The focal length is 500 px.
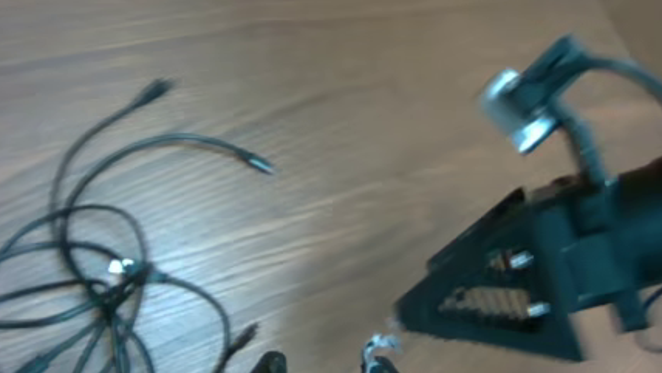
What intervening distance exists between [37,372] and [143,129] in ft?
0.744

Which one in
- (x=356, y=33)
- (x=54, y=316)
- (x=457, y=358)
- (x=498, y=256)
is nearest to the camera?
(x=498, y=256)

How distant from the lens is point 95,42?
1.621 feet

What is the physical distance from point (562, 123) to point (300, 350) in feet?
1.072

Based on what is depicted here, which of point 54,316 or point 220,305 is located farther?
point 220,305

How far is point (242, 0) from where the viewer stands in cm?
58.1

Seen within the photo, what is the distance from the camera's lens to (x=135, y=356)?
41.3 centimetres

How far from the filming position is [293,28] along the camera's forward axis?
595 millimetres

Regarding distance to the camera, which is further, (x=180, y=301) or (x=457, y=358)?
(x=457, y=358)

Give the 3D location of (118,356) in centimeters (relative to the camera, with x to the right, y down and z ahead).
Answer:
(-17.5, 14.0, 40.8)

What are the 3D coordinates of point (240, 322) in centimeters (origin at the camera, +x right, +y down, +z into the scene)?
(-8.2, 12.4, 45.6)

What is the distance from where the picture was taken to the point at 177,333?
432 millimetres

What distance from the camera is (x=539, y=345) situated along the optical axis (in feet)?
0.682

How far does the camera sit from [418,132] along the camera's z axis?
2.021ft

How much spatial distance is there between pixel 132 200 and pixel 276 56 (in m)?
0.230

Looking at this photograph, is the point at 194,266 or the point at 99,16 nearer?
the point at 194,266

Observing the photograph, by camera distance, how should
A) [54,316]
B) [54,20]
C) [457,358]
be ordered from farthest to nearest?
[457,358], [54,20], [54,316]

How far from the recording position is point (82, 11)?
1.640 feet

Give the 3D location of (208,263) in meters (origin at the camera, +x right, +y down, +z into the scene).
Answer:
(-0.113, 0.072, 0.463)

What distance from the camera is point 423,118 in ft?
2.058

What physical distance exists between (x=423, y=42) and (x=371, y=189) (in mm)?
237

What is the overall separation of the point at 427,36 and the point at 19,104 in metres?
0.487

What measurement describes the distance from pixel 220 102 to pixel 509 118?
13.74 inches
